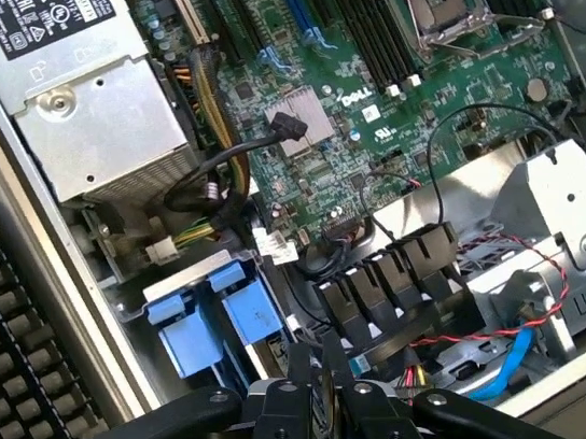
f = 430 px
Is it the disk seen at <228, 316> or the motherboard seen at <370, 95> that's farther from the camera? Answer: the motherboard
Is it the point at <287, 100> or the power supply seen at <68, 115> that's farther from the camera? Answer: the point at <287, 100>
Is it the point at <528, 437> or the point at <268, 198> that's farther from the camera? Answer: the point at <268, 198>
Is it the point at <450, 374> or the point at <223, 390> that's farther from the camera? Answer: the point at <450, 374>
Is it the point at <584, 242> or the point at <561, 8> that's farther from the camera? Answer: the point at <561, 8>
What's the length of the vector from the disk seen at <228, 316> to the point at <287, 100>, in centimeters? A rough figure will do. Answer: approx. 20 centimeters
